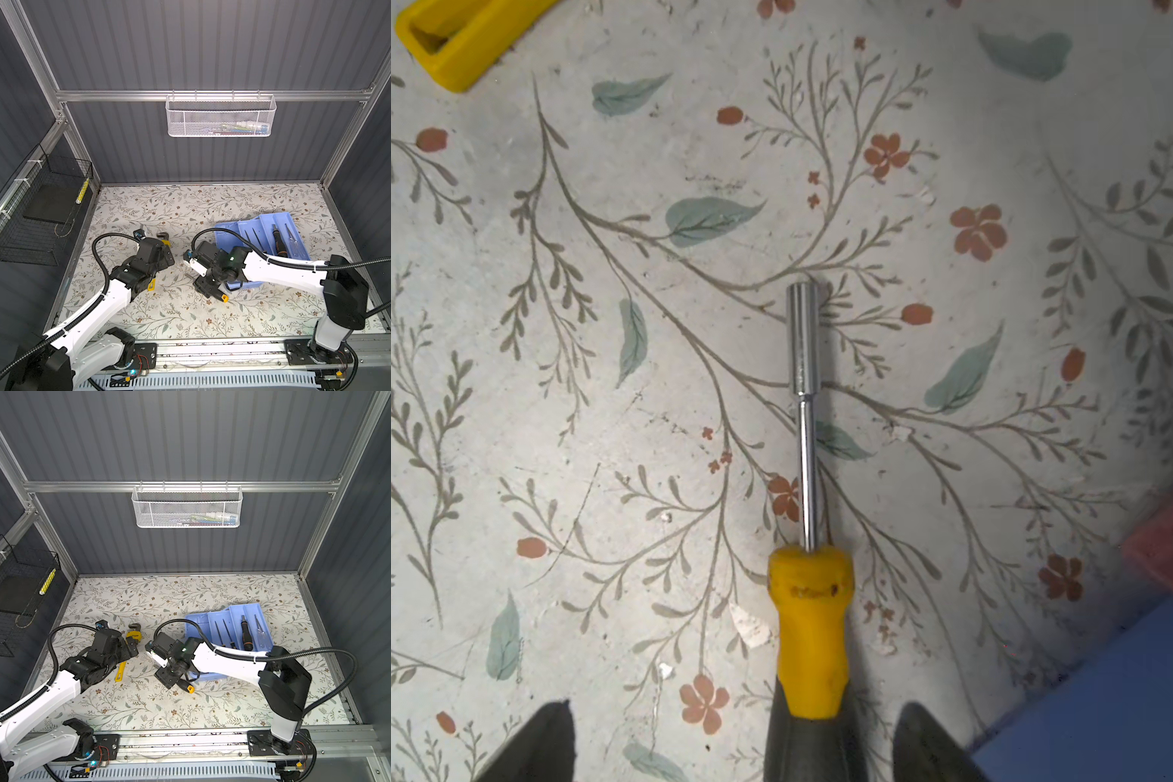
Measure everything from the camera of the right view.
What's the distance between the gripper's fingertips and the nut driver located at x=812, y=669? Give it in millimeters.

approx. 58mm

